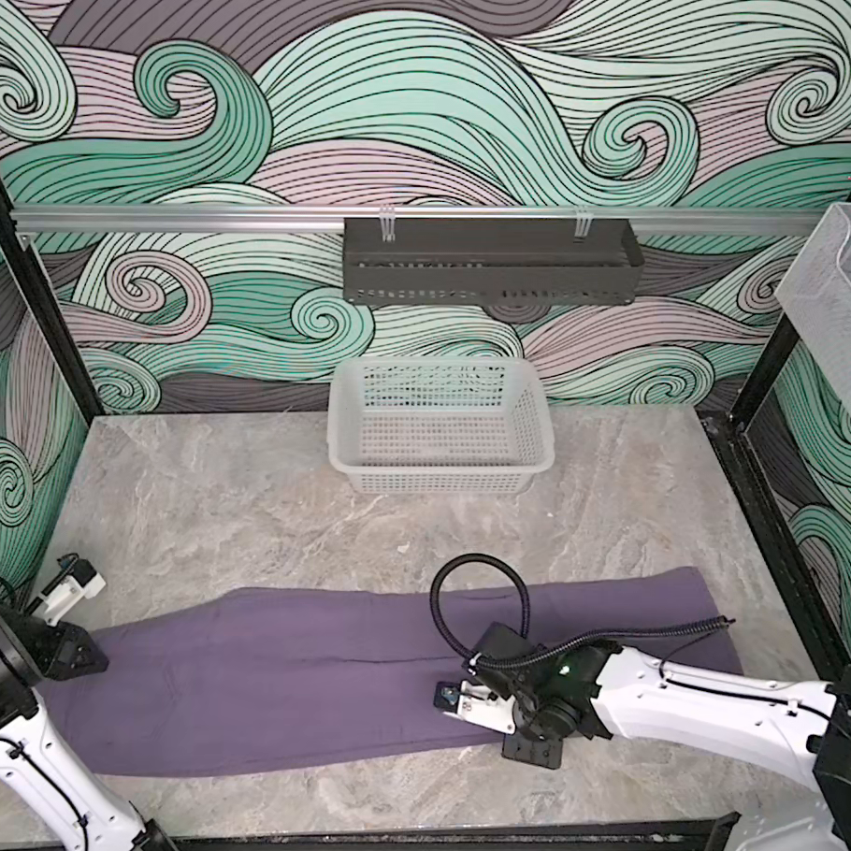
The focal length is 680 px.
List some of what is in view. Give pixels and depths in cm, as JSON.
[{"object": "white perforated plastic basket", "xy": [394, 425], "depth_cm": 121.9}]
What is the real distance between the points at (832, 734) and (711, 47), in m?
0.790
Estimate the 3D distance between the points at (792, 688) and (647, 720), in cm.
11.3
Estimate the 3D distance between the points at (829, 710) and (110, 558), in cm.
92.9
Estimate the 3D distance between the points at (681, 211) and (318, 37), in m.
0.549
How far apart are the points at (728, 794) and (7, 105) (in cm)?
124.1
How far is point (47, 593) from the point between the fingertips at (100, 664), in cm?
13.6
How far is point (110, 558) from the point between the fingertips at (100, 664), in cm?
18.1
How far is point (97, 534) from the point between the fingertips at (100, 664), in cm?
23.8
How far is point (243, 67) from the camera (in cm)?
83.8
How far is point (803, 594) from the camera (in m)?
1.053
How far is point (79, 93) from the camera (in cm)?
85.8
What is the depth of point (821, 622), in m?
1.025
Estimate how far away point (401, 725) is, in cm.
87.1
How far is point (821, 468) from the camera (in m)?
1.062
